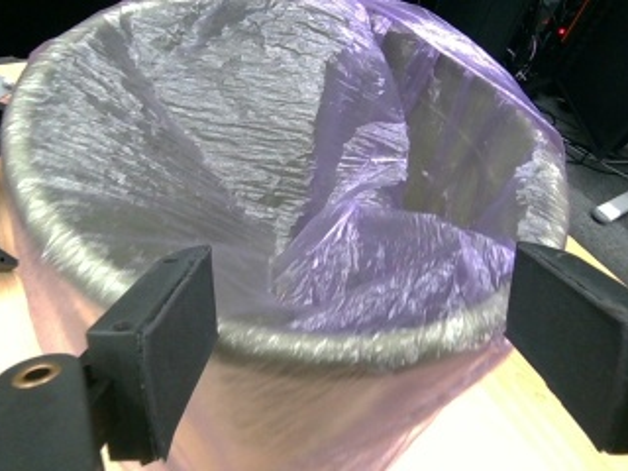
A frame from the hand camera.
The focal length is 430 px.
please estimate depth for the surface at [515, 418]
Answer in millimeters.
313 millimeters

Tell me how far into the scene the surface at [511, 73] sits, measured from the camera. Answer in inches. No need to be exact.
67 inches

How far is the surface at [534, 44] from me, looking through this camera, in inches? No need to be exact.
66 inches

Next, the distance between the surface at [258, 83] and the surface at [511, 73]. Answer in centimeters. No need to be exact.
181 centimeters

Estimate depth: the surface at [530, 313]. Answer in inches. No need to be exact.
3 inches

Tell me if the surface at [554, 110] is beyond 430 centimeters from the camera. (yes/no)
no

